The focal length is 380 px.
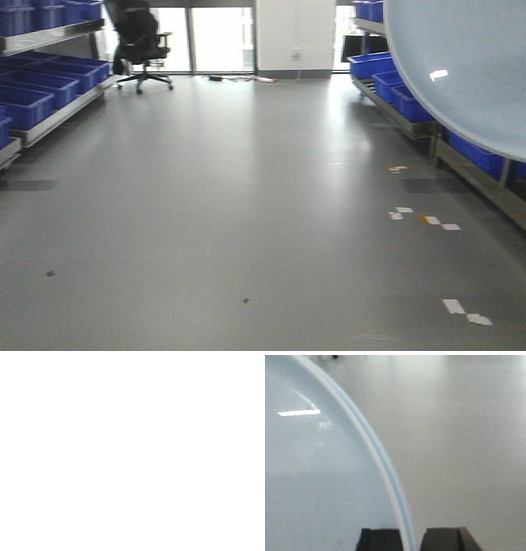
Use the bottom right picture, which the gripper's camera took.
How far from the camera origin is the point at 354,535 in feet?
0.489

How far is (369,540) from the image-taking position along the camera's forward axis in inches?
4.26

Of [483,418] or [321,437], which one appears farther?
[483,418]

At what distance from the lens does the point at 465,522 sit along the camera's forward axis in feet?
5.414

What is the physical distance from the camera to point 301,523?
157 millimetres

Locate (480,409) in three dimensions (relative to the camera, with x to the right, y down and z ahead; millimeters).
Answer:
(604, -309, 2694)

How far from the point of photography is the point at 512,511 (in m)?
1.675

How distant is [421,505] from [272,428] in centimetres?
164.6

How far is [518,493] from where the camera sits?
178.8 centimetres

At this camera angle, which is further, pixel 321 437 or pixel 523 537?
pixel 523 537

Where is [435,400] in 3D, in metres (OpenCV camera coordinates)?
(0.303, -0.398, 2.919)

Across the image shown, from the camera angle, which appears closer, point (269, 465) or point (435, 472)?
point (269, 465)

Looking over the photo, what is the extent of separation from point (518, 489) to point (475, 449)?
44.7cm

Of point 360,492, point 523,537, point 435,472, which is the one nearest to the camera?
point 360,492

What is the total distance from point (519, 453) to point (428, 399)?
3.383ft

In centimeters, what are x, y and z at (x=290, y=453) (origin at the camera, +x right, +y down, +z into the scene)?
(-4.3, 0.0, 15.9)

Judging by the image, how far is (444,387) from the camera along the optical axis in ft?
10.365

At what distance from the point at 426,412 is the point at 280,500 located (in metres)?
2.611

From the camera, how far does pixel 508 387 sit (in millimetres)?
3024

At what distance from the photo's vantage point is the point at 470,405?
9.120ft

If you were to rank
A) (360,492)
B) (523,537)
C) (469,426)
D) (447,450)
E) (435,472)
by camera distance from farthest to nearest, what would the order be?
(469,426), (447,450), (435,472), (523,537), (360,492)

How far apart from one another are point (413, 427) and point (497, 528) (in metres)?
1.104

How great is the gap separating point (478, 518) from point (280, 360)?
62.70 inches
